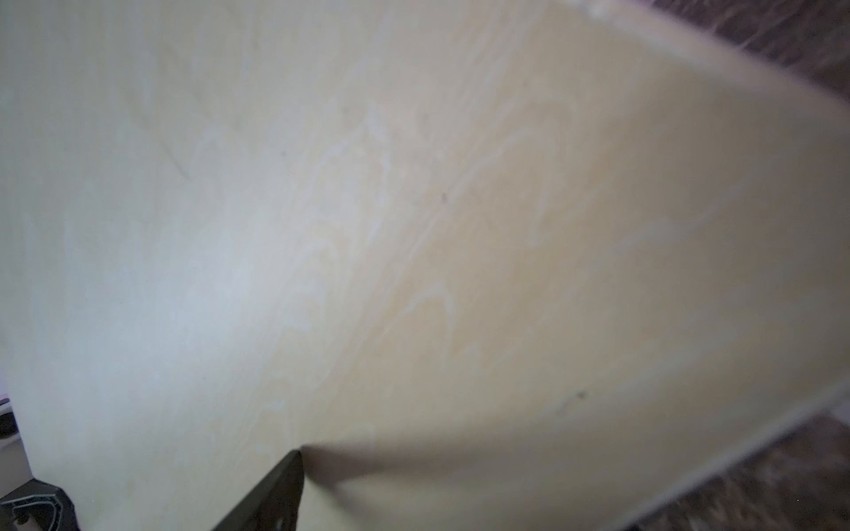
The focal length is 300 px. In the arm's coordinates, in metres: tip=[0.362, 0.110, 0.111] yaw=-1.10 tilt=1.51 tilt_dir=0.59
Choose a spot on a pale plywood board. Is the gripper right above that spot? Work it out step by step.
Pale plywood board: pixel (438, 236)
Spot straight below the gripper: (423, 436)
Gap right in the picture ≈ 0.060 m
Gap up in the picture ≈ 0.004 m
Picture right, in the arm's axes = (cos(yaw), sin(yaw)) = (cos(-1.10), sin(-1.10)) = (0.454, -0.891)
Picture up, in the arm's axes = (-sin(yaw), cos(yaw)) = (0.891, 0.454)
Move = gap right * picture right + gap up * picture up = 0.060 * (0.454, -0.891) + 0.004 * (0.891, 0.454) = (0.031, -0.052) m
Goal = tip + move = (0.362, 0.110) + (0.031, -0.052) = (0.393, 0.058) m
Length of the move = sqrt(0.031^2 + (-0.052)^2) = 0.061 m
Lined up (within 0.02 m)? 0.061 >= 0.02, so no
